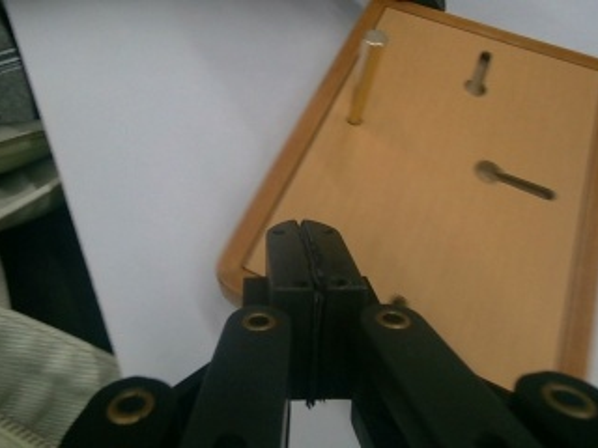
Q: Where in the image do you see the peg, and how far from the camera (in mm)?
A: (363, 77), 179 mm
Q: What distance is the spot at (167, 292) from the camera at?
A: 155 mm.
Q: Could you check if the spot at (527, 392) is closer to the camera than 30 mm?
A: Nope.
